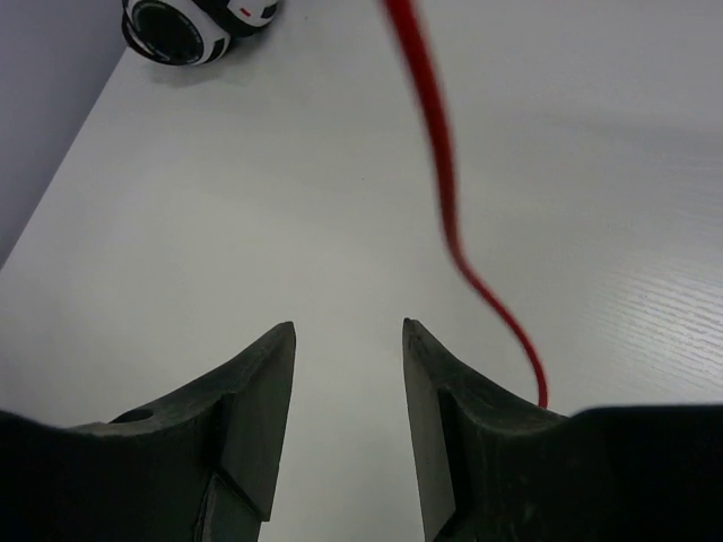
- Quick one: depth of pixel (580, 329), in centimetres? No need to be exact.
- 23 cm
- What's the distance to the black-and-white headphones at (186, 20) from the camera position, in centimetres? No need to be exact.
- 39 cm
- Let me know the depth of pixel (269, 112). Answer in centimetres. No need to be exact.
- 40 cm
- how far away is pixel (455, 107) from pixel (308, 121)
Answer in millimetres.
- 126 mm
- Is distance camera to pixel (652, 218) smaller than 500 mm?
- Yes
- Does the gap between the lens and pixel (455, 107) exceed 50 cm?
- No
